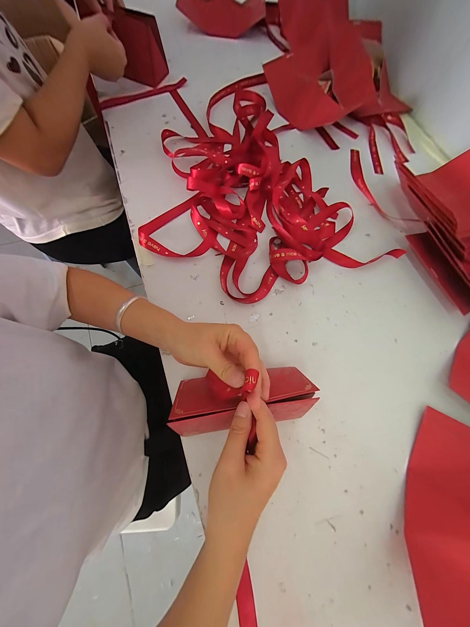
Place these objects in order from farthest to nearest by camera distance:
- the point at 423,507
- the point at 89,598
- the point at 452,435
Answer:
the point at 89,598 > the point at 452,435 > the point at 423,507

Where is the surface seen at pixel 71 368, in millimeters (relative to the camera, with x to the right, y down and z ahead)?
(-195, 66, 245)

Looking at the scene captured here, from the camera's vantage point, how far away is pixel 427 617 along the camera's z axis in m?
0.194

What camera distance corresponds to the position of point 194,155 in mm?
394

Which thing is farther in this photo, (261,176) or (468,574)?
(261,176)

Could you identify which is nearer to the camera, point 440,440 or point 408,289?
point 440,440

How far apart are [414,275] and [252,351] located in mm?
372

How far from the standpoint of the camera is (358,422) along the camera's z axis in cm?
29.0

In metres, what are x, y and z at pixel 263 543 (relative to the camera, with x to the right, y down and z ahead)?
(0.034, 0.272, 0.242)

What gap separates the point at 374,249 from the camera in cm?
38.0

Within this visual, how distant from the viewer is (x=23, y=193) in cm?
41.2

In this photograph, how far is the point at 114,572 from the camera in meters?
0.774

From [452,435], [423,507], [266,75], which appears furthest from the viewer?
[266,75]

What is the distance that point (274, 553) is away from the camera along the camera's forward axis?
24.1 centimetres

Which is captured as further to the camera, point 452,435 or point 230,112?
point 230,112

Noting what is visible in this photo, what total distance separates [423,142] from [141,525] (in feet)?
3.534

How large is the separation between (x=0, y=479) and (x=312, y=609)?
341 millimetres

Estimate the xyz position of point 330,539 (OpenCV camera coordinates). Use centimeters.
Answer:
(11.6, 27.5, 24.9)

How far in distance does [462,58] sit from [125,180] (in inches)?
27.71

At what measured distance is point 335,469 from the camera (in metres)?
0.271

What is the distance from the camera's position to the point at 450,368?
0.320 m

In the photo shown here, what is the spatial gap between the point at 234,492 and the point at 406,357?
0.321 metres

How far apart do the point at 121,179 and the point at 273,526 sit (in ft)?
1.964
